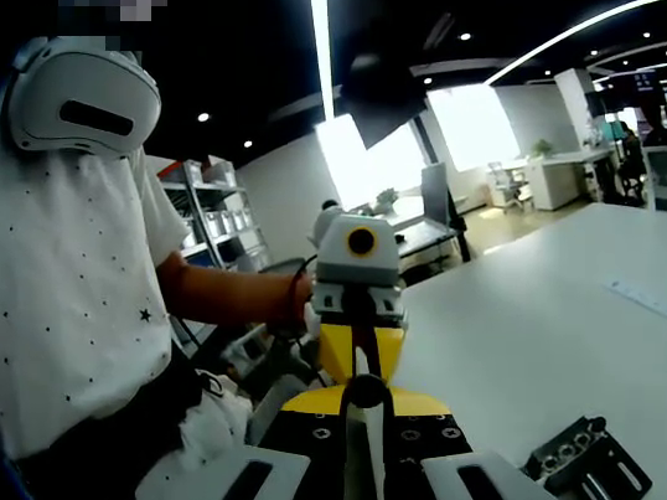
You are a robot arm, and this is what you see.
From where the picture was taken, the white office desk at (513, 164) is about 371.6 centimeters away.
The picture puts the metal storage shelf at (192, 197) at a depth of 177.1 centimeters.
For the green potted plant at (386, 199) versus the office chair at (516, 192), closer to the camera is the green potted plant.
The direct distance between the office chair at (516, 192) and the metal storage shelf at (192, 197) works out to 454.1 centimeters.
